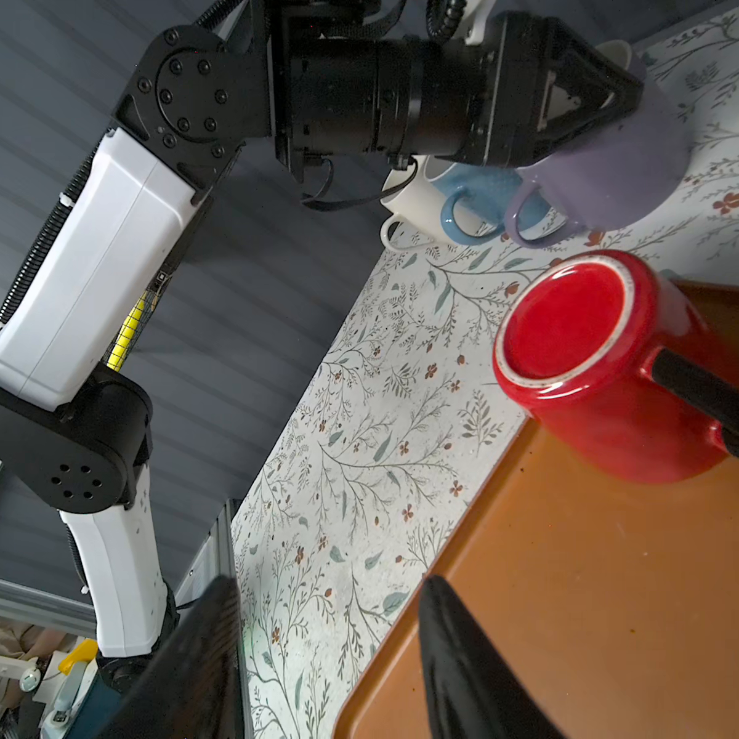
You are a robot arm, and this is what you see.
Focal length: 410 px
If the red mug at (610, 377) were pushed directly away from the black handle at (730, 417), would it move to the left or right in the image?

left

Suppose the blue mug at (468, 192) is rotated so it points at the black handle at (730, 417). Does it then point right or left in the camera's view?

right

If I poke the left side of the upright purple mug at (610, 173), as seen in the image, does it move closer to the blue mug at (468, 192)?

no

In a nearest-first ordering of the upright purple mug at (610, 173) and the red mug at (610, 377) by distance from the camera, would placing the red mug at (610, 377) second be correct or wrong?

wrong

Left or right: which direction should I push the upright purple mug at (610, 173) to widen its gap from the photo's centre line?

right

